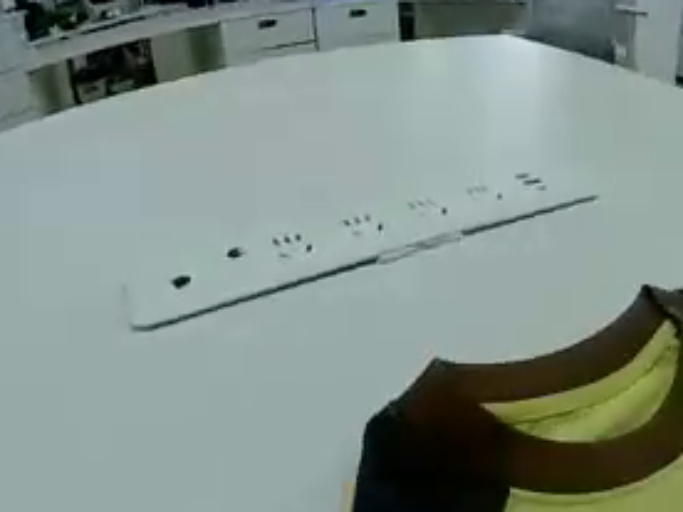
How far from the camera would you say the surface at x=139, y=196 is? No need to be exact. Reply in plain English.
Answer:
The distance between the lens and the surface at x=139, y=196 is 372 mm.
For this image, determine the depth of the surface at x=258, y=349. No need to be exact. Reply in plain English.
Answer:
The estimated depth of the surface at x=258, y=349 from the camera is 220 mm.
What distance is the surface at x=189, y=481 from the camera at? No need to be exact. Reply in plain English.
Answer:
Along the camera's viewing axis, the surface at x=189, y=481 is 163 mm out.
